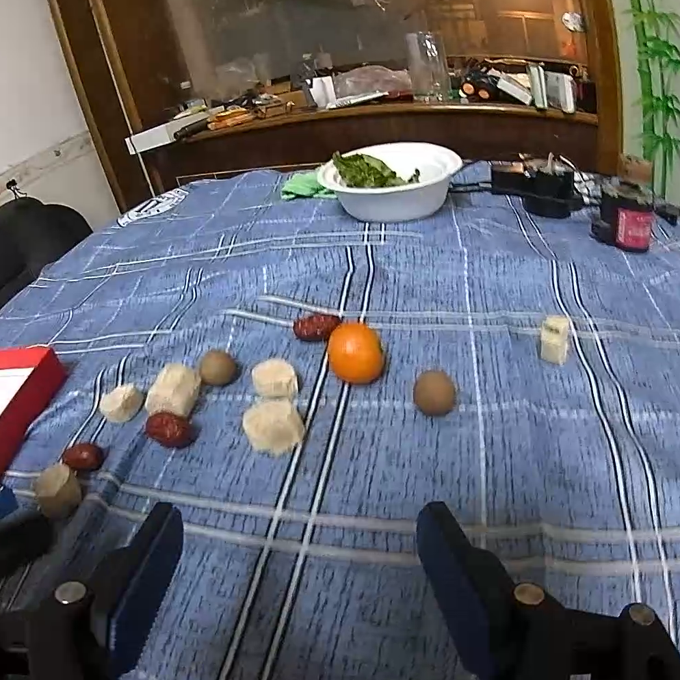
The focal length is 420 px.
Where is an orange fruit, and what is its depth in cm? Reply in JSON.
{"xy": [354, 349], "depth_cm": 20.1}
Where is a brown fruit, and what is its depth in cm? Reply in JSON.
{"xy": [171, 429], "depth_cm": 20.1}
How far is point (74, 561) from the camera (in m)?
0.166
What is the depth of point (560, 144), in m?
0.491
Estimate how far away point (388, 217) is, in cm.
34.7
